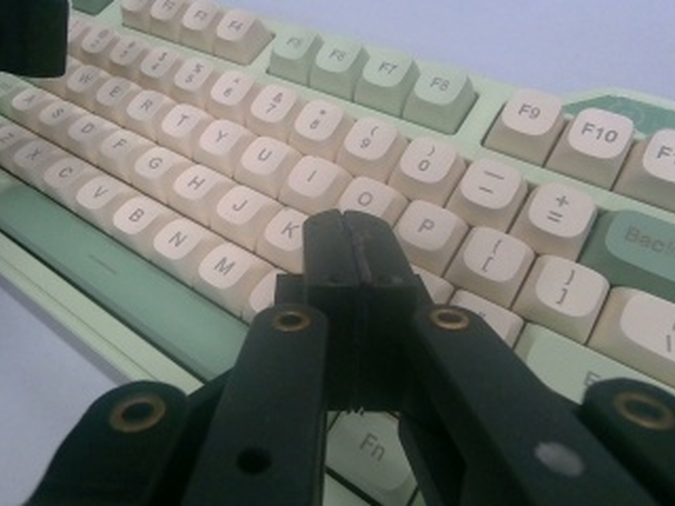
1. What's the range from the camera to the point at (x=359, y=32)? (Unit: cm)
22.8 cm.
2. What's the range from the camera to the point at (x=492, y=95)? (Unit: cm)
15.2 cm.
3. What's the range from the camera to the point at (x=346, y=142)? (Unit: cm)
14.1 cm.
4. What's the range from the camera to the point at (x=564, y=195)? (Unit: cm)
12.3 cm.
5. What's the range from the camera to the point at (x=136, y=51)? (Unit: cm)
17.8 cm.
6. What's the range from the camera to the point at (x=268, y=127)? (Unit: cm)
15.2 cm.
